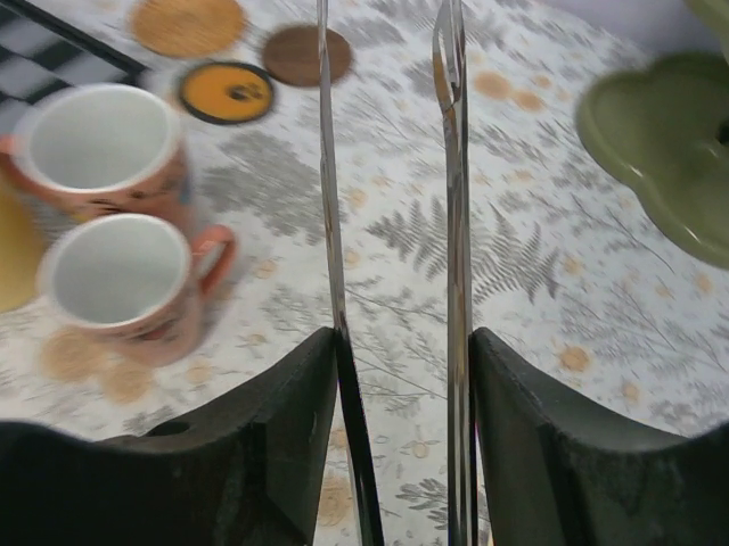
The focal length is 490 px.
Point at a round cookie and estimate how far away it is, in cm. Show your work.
Position in the image: (185, 29)
Edge pixels: (130, 29), (244, 29)
Size in pixels = 244 - 130 = 114 px
True size ≈ 10.3 cm
Depth = focal length * true size / size in pixels = 490 * 10.3 / 114 = 44.3 cm
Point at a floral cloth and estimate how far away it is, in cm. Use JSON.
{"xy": [694, 344], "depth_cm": 37.9}
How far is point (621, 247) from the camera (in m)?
0.416
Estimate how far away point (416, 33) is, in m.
0.520
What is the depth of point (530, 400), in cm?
8.9
